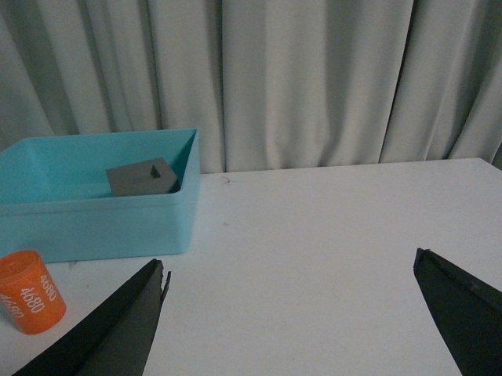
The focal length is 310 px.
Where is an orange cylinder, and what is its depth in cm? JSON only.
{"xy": [30, 297], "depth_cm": 30.7}
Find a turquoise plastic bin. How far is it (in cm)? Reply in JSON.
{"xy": [135, 223], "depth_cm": 39.3}
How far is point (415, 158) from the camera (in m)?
0.653
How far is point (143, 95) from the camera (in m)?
0.541
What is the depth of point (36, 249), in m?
0.407
